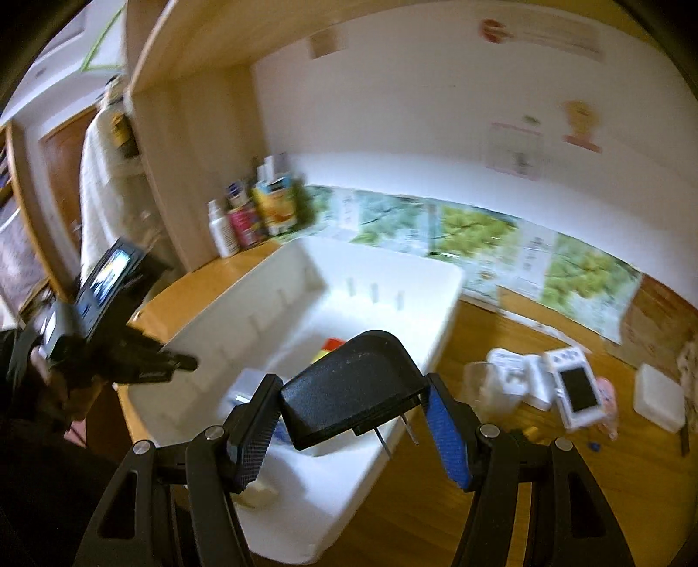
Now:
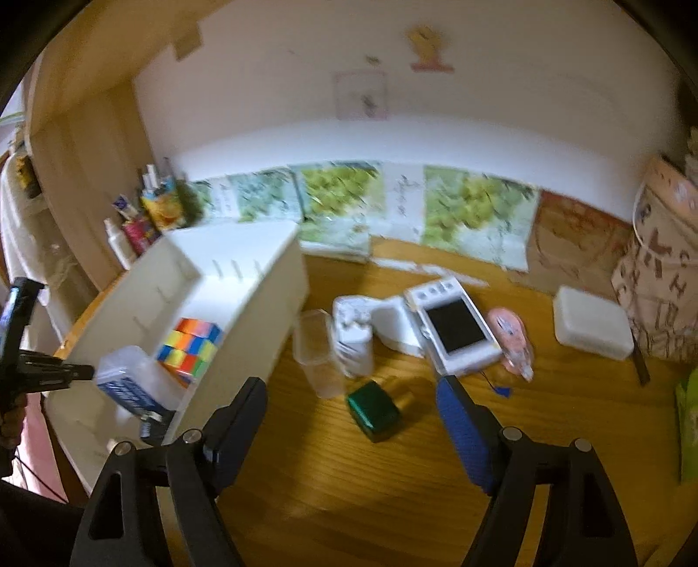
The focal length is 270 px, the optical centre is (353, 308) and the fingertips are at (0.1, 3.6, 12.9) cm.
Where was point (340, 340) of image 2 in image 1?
[501, 391]
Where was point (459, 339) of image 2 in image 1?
[581, 402]
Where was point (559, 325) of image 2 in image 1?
[639, 397]
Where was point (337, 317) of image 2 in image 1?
[501, 371]
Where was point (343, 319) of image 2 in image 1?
[505, 372]
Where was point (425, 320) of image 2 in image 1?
[558, 381]
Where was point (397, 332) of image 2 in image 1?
[531, 387]
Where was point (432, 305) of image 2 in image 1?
[563, 369]
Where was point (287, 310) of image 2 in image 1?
[439, 352]
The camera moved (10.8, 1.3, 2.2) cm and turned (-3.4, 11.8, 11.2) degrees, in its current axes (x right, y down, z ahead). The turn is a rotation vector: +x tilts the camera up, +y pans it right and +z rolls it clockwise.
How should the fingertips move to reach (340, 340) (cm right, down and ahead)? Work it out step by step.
Same point in image 1: (501, 391)
Lens distortion: too large to triangulate
Depth by eye ≈ 20.6 cm
Right of the camera = (x − centre x) × depth / focal length = (340 − 353) × 20.6 / 270 = -1.0 cm
Down from the camera = (y − centre y) × depth / focal length = (340 − 308) × 20.6 / 270 = 2.4 cm
Offset = (right, down, depth) − fingertips = (-1.0, 2.4, 20.6) − (0.1, 3.6, 12.9) = (-1.1, -1.2, 7.7) cm
Is that point where the fingertips would close? no
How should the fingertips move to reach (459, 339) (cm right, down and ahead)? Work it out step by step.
Same point in image 1: (581, 402)
Lens distortion: too large to triangulate
Depth by eye ≈ 20.7 cm
Right of the camera ≈ 8.6 cm
Down from the camera ≈ 2.6 cm
Offset = (right, down, depth) − fingertips = (8.6, 2.6, 20.7) − (0.1, 3.6, 12.9) = (8.5, -1.0, 7.8) cm
Is that point where the fingertips would close? no
